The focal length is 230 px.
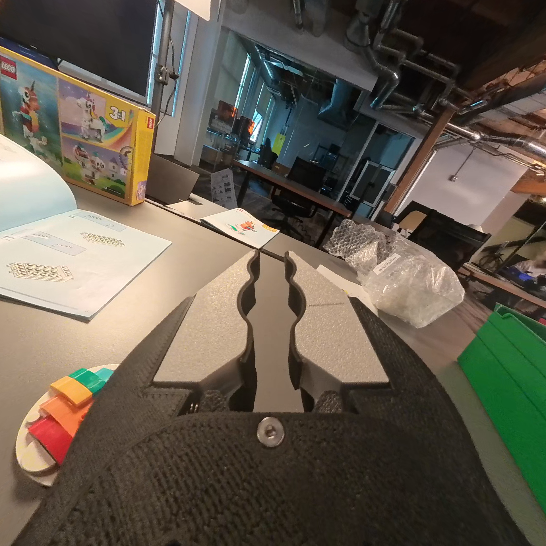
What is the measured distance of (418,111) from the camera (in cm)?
410.7

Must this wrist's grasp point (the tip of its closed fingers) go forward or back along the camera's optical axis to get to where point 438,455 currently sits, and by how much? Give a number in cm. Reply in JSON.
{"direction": "back", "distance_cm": 10.4}

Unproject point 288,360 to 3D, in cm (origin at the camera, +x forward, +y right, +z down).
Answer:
(20.4, 1.4, 7.8)

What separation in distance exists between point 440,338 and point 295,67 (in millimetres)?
6164

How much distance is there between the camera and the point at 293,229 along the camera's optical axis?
3.036 metres

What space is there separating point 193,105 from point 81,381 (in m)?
5.646

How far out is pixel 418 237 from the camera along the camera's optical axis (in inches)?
69.69

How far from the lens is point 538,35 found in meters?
2.363

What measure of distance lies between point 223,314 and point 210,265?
23.9 cm

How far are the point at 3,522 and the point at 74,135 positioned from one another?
426 mm

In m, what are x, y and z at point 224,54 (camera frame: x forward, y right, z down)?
(4.370, -0.930, -4.163)

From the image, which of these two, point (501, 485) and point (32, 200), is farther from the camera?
point (32, 200)

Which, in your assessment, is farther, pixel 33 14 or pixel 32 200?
pixel 33 14

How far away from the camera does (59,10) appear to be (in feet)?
3.797

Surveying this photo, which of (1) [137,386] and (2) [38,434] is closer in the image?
(1) [137,386]

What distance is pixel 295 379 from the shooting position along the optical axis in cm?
18.8

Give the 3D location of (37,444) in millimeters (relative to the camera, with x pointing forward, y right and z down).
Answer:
(109, -112, 81)

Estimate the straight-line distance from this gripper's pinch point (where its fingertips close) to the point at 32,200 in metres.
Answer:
0.286

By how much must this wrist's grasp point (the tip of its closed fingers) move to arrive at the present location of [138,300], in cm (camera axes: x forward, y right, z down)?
(6.0, -12.5, 3.9)

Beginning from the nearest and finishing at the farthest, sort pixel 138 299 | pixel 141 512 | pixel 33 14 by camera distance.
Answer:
1. pixel 141 512
2. pixel 138 299
3. pixel 33 14

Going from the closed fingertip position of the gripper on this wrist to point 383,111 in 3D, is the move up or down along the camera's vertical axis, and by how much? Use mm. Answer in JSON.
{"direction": "up", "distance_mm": 3453}

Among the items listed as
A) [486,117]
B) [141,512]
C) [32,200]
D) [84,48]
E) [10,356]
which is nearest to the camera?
[141,512]

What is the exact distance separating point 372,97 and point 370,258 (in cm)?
563.3

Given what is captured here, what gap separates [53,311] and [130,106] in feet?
0.971

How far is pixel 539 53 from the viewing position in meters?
2.467

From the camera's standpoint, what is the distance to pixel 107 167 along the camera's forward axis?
351 millimetres

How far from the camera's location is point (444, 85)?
387.5 cm
